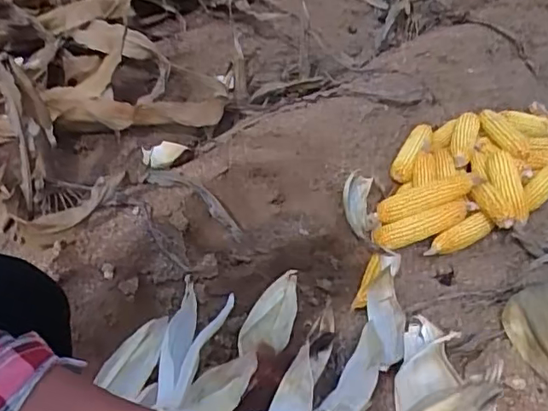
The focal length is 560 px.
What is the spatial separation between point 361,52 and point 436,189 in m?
0.730

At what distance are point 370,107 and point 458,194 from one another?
0.286m

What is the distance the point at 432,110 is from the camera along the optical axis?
1.284 m

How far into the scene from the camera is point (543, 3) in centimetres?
172.6

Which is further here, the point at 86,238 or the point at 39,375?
the point at 86,238

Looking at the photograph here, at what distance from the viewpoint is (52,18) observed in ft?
4.701

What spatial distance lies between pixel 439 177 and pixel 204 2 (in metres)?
1.010

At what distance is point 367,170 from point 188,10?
3.211ft

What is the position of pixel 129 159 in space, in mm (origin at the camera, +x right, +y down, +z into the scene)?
(-322, -102, 1260)

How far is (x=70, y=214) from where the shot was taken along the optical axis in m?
0.917

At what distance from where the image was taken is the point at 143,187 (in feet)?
3.371

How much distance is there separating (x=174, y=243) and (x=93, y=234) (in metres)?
0.138

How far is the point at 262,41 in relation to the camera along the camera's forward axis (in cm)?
169.3

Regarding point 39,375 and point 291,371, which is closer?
point 39,375

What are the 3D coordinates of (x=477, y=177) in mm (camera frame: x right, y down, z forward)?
(397, -54, 1089)

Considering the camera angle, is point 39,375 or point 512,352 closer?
point 39,375

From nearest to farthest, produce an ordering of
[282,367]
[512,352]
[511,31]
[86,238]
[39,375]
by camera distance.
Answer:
[39,375] → [512,352] → [282,367] → [86,238] → [511,31]

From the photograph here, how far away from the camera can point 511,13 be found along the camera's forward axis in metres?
1.602

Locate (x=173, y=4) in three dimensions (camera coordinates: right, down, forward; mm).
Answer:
(-301, -600, 1697)

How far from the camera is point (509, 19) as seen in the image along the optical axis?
158.6 cm

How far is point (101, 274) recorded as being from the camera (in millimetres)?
862

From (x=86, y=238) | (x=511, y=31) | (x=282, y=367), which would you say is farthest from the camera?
(x=511, y=31)

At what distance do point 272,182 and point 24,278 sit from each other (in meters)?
0.639
